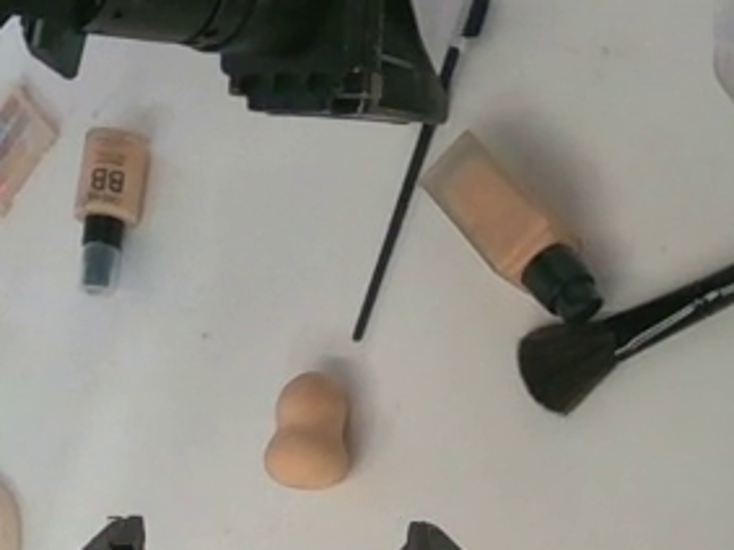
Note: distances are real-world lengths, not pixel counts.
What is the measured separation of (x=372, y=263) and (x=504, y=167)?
0.300ft

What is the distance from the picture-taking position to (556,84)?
51.4 centimetres

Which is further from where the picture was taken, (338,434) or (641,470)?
(338,434)

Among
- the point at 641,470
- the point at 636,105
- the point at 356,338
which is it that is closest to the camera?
the point at 641,470

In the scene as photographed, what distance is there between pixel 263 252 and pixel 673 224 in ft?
0.713

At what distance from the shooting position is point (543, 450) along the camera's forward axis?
45.8 cm

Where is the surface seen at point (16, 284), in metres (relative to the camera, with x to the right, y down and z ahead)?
(-0.225, 0.006, 0.705)

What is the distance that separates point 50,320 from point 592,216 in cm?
35.0

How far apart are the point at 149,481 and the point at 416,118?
23.5 centimetres

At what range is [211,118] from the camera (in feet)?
2.114

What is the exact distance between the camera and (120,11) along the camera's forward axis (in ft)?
1.230

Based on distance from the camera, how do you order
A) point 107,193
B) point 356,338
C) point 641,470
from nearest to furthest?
1. point 641,470
2. point 356,338
3. point 107,193

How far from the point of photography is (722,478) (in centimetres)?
41.4

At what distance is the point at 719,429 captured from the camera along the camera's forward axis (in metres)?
0.420

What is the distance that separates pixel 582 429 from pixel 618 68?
0.516 feet

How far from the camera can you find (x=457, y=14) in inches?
22.10

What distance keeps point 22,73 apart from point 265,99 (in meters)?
0.355

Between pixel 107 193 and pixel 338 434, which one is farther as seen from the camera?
pixel 107 193

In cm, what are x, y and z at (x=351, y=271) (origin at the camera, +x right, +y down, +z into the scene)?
(-0.9, -0.1, 54.8)

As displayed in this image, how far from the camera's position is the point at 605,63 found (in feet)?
1.651

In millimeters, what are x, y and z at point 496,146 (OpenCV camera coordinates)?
(57, -56, 521)

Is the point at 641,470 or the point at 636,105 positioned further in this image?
the point at 636,105

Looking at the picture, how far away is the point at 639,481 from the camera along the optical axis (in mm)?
431
